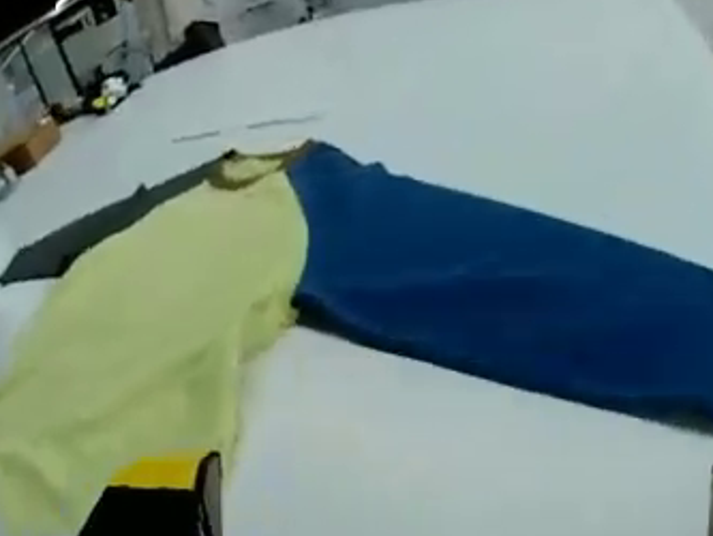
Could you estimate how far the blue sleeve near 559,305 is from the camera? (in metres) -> around 0.220m
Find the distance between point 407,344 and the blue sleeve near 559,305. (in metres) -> around 0.083m
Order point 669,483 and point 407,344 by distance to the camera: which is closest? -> point 669,483
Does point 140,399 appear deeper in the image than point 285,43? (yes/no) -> no
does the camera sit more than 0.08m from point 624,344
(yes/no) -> yes
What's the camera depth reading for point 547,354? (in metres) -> around 0.203m
